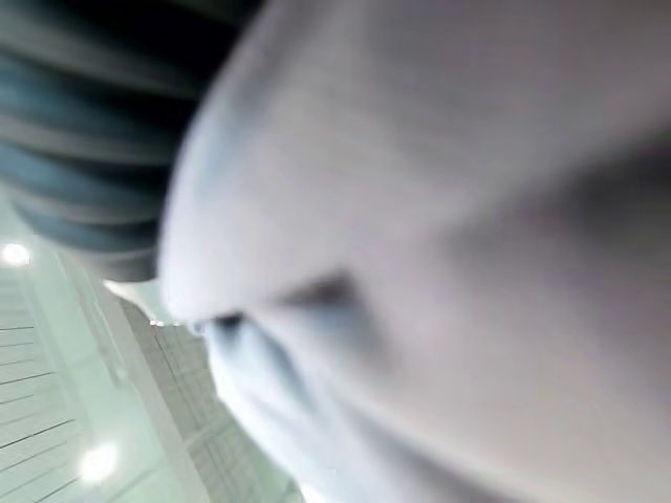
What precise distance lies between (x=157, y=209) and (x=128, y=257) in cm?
1.7

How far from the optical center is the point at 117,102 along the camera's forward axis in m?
0.05

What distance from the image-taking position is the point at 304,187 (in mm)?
52

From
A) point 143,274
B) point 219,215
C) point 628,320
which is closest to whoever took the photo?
point 628,320

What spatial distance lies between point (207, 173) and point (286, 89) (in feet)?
0.07

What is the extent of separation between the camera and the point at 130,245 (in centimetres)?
7.4

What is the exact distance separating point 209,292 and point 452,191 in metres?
0.05

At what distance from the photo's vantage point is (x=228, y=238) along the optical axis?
0.200 ft

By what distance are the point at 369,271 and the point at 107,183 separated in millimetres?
52

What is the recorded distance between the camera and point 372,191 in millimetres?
49

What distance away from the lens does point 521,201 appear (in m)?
0.04

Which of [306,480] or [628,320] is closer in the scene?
[628,320]

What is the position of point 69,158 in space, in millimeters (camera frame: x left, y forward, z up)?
(45, 60, 20)

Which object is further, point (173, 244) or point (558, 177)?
point (173, 244)

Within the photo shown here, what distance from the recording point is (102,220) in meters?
0.07

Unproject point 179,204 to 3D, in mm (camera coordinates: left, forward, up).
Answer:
(27, 64, 12)

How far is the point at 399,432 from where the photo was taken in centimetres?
5.6

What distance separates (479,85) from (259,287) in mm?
46

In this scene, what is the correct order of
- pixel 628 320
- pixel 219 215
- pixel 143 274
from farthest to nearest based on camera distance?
pixel 143 274
pixel 219 215
pixel 628 320

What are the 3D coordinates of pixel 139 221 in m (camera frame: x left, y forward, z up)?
(0.037, 0.069, 0.010)

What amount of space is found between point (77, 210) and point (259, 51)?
4.7 cm

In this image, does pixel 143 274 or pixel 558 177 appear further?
pixel 143 274

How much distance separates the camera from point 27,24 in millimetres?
52
